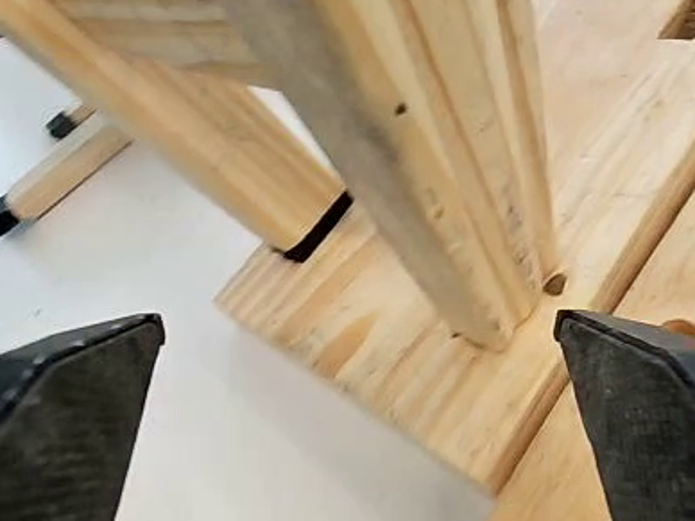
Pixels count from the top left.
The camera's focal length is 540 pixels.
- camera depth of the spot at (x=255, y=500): 188 mm.
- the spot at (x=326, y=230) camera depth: 236 mm.
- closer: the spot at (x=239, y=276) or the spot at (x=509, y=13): The spot at (x=509, y=13).
